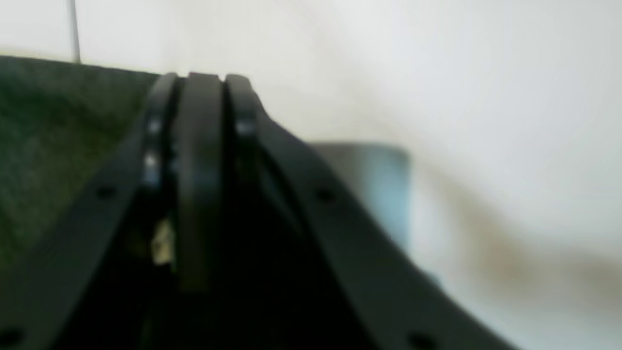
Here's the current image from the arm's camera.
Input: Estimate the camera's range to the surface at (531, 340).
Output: The depth is 125 millimetres.
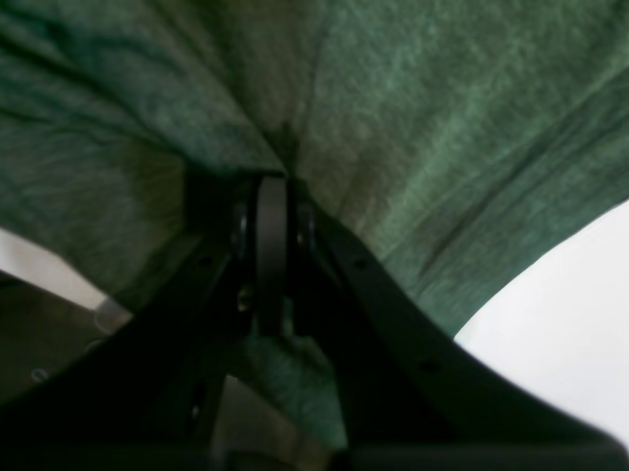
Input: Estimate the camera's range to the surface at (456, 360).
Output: The depth is 60 millimetres.
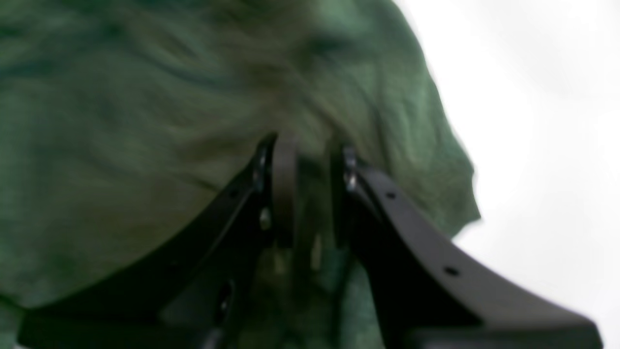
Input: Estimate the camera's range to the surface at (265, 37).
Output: The depth is 116 millimetres.
